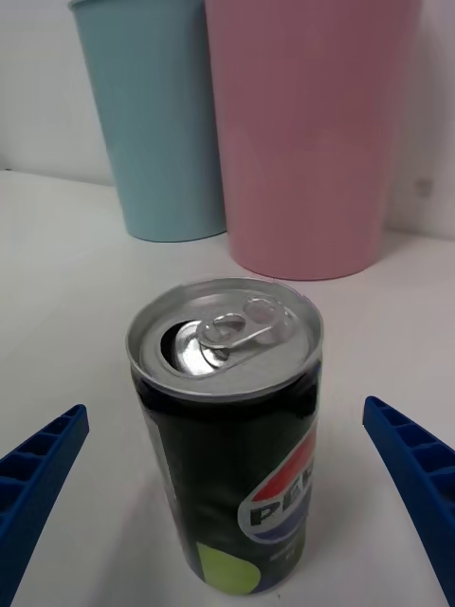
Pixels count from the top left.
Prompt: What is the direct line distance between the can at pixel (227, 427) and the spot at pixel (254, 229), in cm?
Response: 25.2 cm

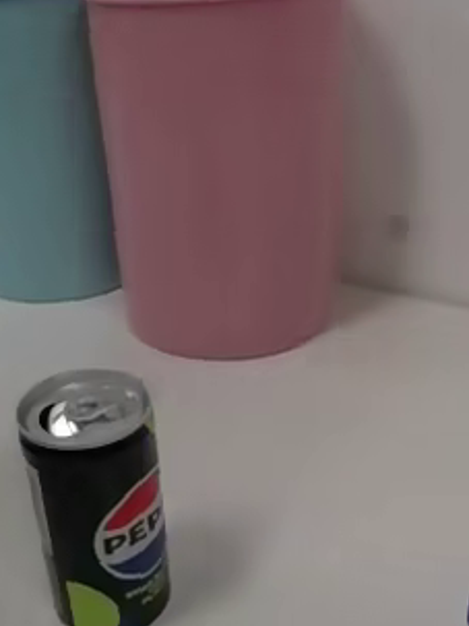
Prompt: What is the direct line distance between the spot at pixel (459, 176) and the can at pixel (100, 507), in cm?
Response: 37.2 cm

